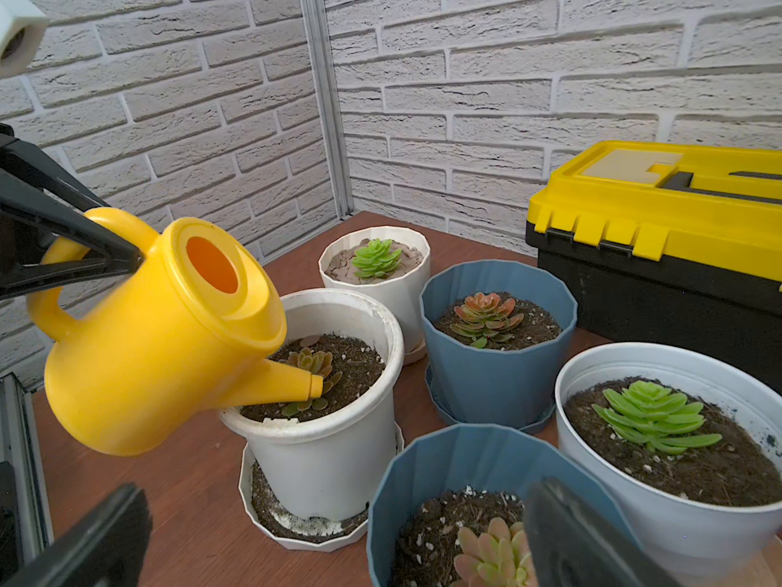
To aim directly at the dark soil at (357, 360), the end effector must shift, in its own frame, down.
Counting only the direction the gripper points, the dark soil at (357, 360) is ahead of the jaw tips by 24.6 centimetres.
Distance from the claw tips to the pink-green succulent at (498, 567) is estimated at 17.7 centimetres.
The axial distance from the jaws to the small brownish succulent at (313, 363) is 22.4 centimetres.
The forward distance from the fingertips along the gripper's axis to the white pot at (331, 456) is 14.7 centimetres.
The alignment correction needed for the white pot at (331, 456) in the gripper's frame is 0.8 centimetres to the left and 15.5 centimetres down.
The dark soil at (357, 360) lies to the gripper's right.
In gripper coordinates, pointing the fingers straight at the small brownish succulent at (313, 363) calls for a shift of 2.6 centimetres to the left and 13.4 centimetres down.
